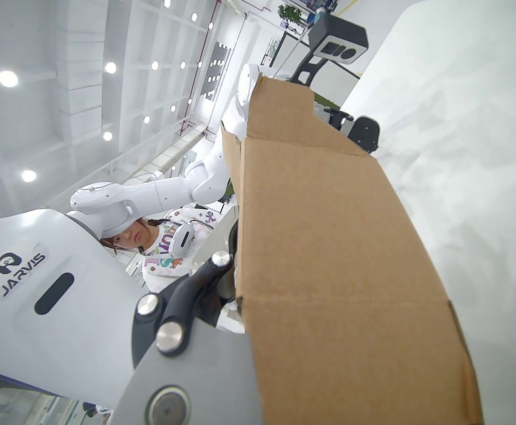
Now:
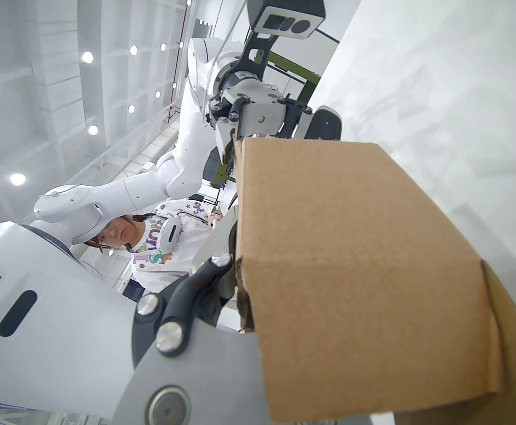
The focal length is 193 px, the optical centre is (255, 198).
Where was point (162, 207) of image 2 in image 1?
[176, 213]
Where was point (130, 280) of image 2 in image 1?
hidden
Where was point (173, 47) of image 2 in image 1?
[192, 66]
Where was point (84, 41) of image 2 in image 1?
[109, 52]
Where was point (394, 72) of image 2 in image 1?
[414, 95]
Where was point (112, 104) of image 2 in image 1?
[129, 114]
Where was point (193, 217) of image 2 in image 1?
[205, 225]
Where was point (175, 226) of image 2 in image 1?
[187, 232]
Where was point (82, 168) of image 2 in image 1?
[92, 171]
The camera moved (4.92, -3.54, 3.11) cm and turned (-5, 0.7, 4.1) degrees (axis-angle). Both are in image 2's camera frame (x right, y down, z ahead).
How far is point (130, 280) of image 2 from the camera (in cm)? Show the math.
Same point in image 1: hidden, so can't triangulate
Depth by eye ≈ 393.5 cm
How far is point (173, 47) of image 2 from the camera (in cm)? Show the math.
Same point in image 1: (192, 66)
Lens distortion: too large to triangulate
Depth by eye ≈ 478.8 cm
